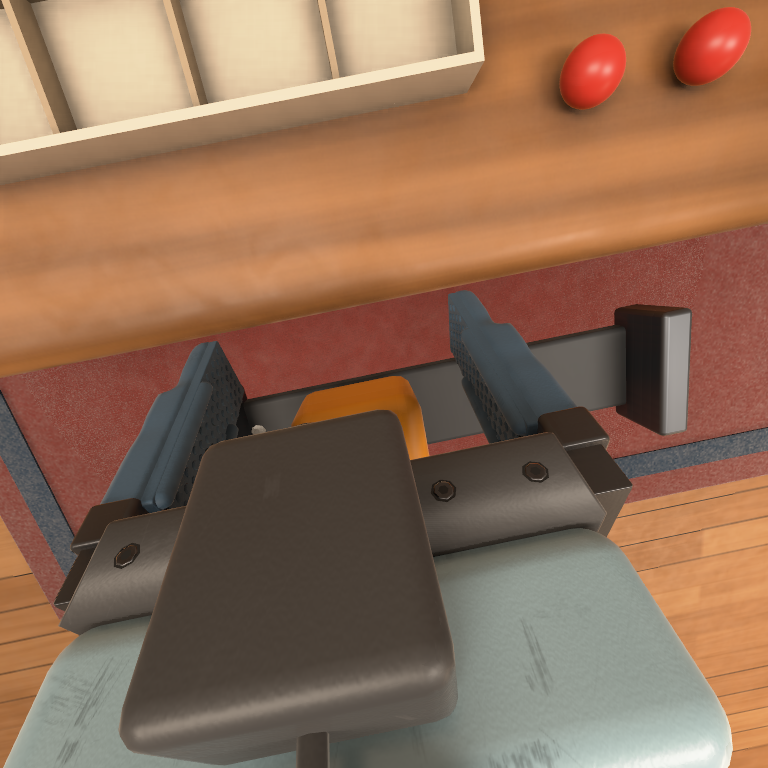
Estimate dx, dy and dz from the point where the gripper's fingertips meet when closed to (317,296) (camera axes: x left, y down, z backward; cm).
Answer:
(2.0, -3.4, -5.4)

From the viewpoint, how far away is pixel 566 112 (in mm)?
191

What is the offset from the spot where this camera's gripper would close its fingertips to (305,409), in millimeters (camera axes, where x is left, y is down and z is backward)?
(14, 28, 4)

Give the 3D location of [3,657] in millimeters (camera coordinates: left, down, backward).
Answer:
(1271, 913, -1209)

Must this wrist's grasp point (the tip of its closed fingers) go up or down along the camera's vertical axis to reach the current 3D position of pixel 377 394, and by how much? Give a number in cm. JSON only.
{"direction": "down", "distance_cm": 2.2}

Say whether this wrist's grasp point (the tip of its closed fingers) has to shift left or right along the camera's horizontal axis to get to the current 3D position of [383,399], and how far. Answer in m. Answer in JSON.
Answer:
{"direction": "right", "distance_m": 0.019}

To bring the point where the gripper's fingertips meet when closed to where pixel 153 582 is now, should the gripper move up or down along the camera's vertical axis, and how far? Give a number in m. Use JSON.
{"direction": "down", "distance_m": 0.052}

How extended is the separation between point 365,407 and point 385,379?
0.03 meters

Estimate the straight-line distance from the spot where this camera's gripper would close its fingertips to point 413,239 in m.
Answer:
0.09

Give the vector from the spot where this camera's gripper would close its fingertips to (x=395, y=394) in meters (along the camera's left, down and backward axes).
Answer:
(-0.023, 0.021, 0.008)

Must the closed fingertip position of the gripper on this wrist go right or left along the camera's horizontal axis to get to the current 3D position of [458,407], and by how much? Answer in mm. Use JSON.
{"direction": "right", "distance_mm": 64}

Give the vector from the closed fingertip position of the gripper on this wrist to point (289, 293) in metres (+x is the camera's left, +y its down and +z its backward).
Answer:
(0.035, -0.035, -0.051)

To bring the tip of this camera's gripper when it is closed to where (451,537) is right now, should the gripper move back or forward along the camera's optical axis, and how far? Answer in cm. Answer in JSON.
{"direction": "back", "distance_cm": 9.5}

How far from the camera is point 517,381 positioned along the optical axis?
0.10m

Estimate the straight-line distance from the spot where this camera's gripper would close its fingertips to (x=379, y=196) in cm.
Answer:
9.5

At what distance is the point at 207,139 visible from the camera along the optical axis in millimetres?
180

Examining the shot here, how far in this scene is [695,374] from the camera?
1.06 metres

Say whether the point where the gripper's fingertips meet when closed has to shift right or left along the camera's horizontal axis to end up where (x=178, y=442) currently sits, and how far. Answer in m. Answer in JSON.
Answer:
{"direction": "left", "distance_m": 0.041}

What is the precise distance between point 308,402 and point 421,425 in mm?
51
